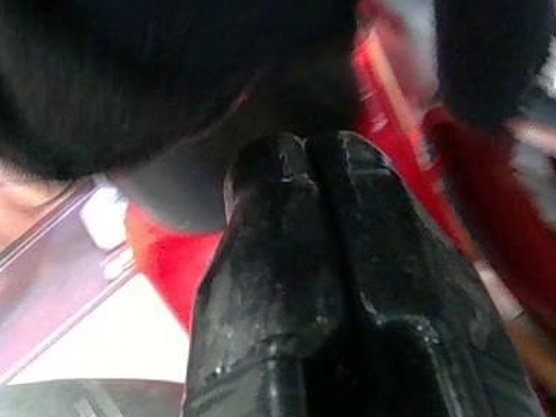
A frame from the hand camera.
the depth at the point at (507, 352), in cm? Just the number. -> 6.5
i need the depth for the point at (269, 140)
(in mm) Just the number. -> 82
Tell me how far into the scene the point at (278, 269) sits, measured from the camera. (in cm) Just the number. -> 6.2
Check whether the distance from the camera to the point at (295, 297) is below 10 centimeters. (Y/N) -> Y
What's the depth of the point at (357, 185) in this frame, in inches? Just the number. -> 2.9
